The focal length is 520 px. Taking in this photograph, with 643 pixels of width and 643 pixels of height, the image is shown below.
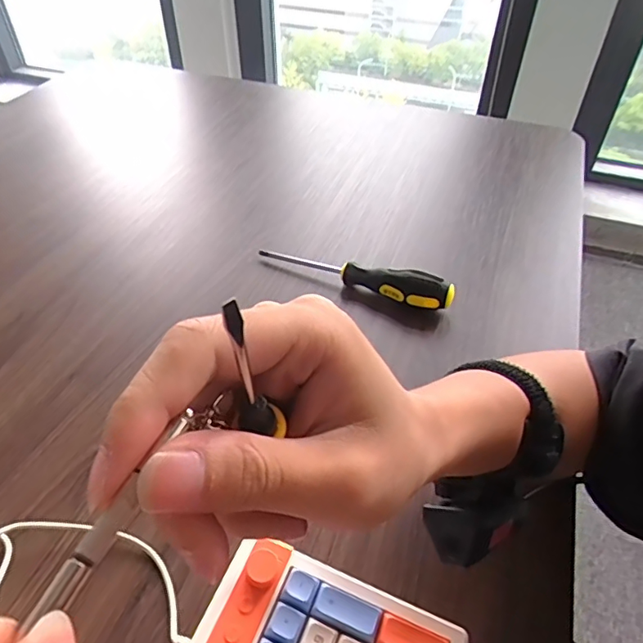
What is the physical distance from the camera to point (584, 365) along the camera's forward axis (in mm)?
317

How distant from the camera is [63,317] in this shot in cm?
48.1

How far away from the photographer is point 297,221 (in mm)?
600

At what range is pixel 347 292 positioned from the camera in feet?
1.664

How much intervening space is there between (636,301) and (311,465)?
1680 millimetres

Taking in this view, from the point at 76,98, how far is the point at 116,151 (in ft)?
0.734

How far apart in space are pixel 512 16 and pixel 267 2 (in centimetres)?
89.7

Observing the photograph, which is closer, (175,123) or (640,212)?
(640,212)

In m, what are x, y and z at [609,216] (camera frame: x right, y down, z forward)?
(0.883, -0.323, 1.584)

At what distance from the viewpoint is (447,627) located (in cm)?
28.5

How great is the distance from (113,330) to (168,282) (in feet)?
0.243

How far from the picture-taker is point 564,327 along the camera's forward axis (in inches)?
18.95

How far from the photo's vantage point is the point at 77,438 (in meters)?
0.391

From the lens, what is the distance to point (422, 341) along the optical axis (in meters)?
0.466

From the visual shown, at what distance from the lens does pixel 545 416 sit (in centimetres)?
26.8

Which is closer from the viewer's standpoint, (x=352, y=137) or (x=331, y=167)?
(x=331, y=167)

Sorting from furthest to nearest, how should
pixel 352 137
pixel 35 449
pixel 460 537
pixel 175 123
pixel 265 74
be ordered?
pixel 265 74
pixel 175 123
pixel 352 137
pixel 35 449
pixel 460 537

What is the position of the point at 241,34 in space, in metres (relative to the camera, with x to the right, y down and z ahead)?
(-0.311, -1.118, 2.012)

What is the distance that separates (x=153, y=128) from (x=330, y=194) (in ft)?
4.895

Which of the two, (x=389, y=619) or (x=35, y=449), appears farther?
(x=35, y=449)

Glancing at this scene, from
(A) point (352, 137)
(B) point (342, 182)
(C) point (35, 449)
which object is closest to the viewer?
(C) point (35, 449)

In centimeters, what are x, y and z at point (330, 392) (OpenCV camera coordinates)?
(0.3, 2.0, 14.9)

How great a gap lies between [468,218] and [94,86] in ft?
5.735
